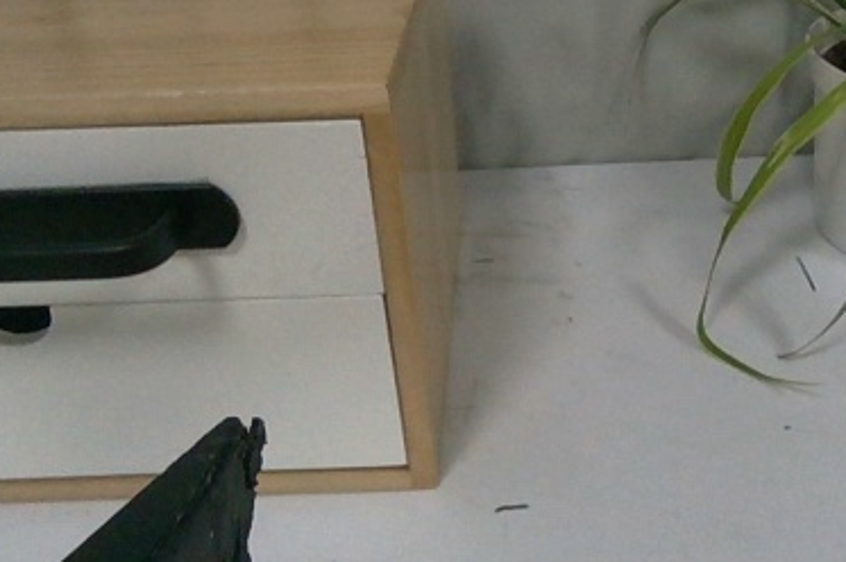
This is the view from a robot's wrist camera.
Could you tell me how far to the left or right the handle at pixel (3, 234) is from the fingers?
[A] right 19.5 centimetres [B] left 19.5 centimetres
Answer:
[B]
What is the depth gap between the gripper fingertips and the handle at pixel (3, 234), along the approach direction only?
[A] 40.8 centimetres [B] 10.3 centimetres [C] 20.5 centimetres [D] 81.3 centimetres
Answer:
[C]
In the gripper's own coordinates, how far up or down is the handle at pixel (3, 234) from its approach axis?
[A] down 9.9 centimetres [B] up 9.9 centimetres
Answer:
[A]
